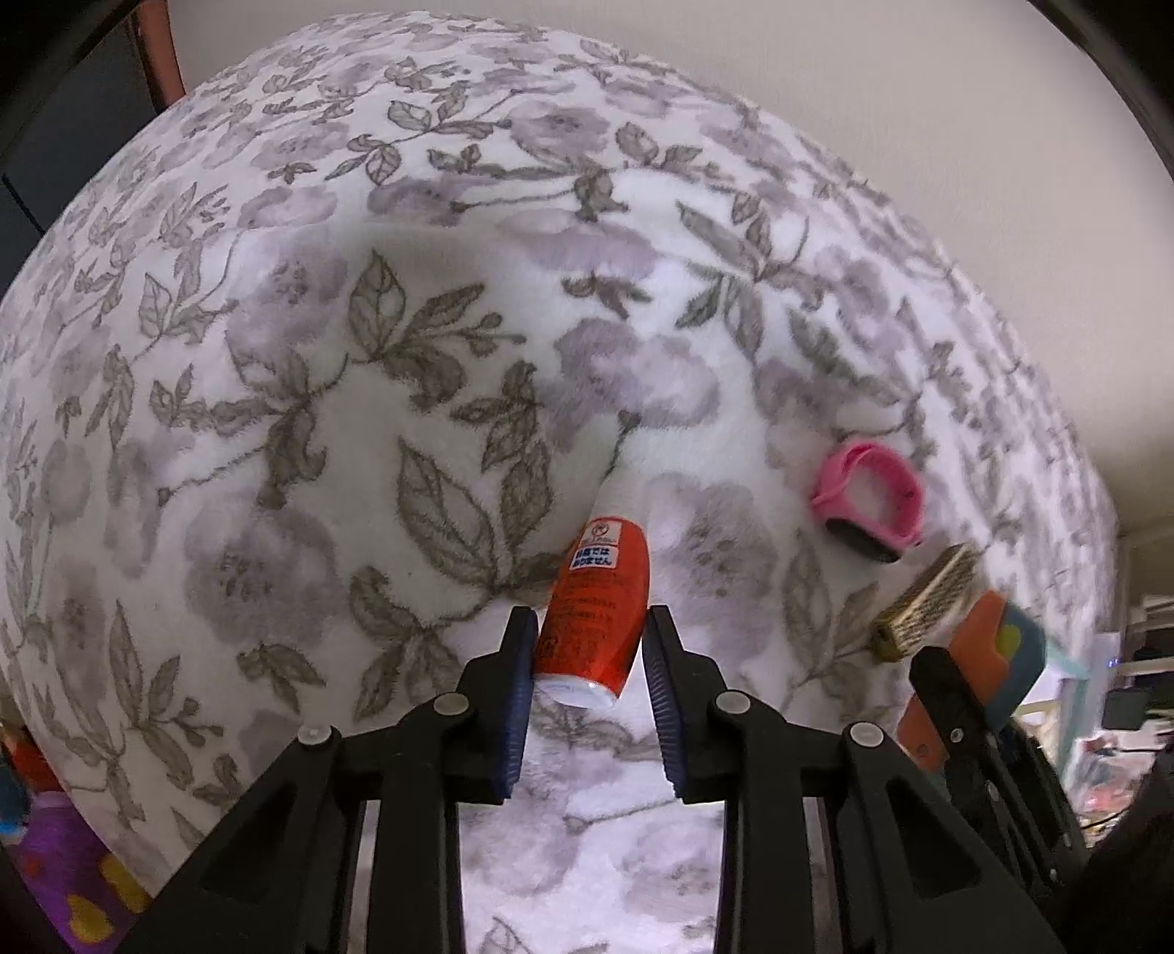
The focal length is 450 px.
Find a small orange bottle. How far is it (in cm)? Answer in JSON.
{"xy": [599, 599], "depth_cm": 10.8}
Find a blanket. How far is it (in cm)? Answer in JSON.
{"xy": [309, 382], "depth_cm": 14.5}
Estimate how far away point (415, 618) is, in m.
0.14
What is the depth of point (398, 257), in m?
0.16
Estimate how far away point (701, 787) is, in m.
0.06
